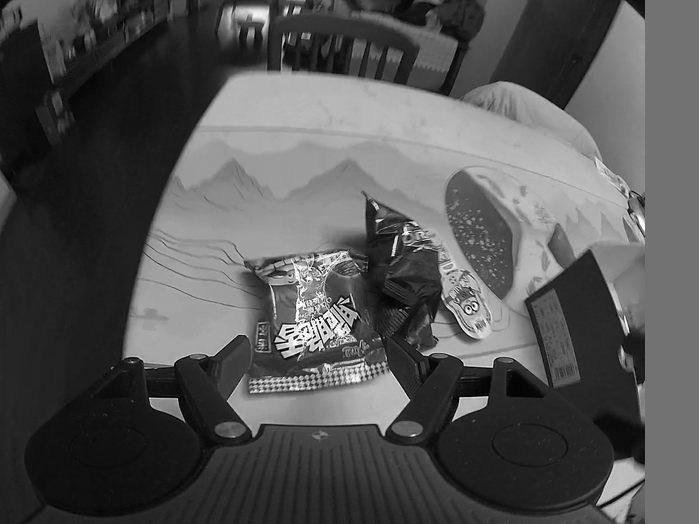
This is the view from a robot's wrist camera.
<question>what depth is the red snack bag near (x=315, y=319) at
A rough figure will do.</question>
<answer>approximately 210 millimeters</answer>
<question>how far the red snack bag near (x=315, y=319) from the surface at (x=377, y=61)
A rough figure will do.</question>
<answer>approximately 1889 millimeters</answer>
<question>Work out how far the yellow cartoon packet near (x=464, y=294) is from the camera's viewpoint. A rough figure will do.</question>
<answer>approximately 259 millimeters</answer>
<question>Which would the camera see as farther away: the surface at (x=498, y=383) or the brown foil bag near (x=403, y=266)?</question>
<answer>the brown foil bag near (x=403, y=266)</answer>
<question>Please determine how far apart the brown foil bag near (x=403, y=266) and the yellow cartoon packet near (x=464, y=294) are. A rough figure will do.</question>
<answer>approximately 91 millimeters</answer>
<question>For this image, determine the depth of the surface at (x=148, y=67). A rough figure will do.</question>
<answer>approximately 1799 millimeters</answer>
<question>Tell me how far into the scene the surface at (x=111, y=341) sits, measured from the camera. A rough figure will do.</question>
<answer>approximately 849 millimeters</answer>
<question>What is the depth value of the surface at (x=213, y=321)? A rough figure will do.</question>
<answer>approximately 225 millimeters</answer>
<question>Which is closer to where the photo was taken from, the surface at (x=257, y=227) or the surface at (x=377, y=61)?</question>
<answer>the surface at (x=257, y=227)</answer>
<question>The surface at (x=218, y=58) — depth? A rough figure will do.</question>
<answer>approximately 1918 millimeters</answer>
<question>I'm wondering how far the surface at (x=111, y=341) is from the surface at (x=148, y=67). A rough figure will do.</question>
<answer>approximately 2262 millimeters</answer>
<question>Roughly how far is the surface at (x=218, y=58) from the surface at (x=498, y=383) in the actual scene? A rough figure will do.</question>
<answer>approximately 2682 millimeters</answer>
